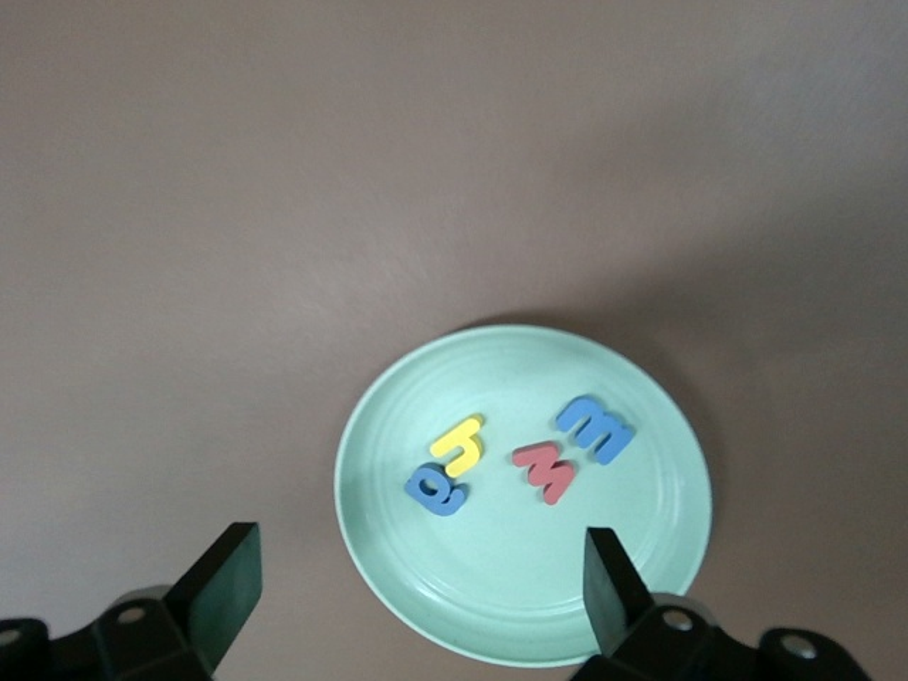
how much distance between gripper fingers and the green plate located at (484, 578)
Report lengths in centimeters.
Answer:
17.9
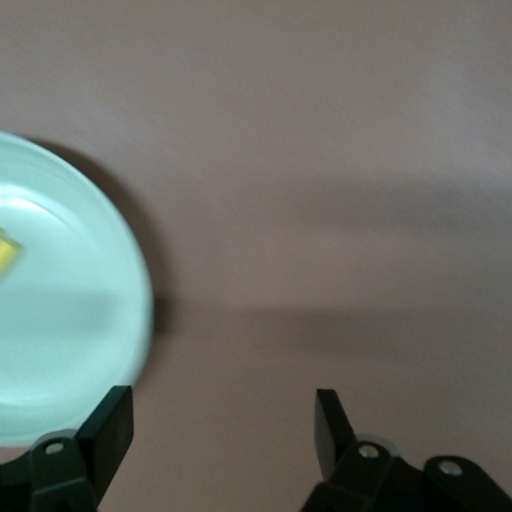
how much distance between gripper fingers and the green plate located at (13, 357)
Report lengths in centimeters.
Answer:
18.6
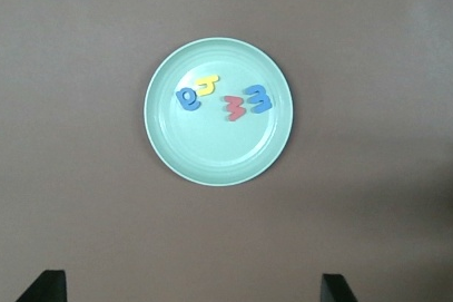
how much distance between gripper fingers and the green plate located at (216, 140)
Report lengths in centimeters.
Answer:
43.8
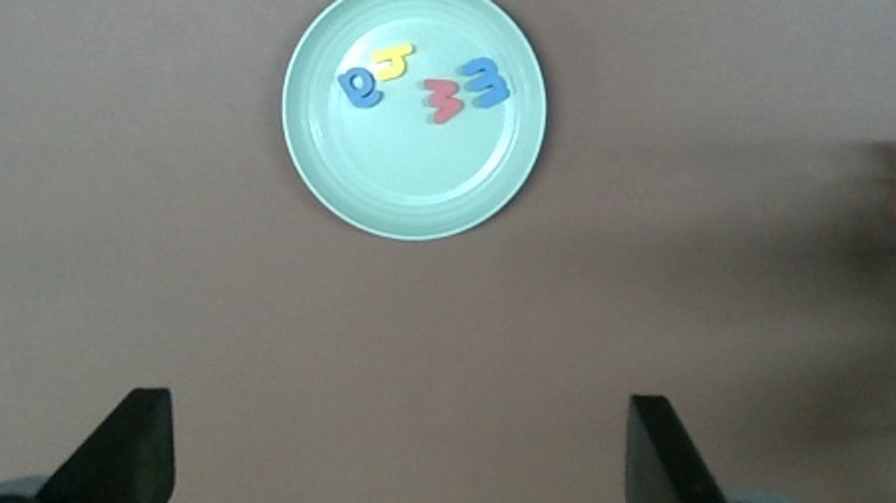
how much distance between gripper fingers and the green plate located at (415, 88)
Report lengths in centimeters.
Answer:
44.7
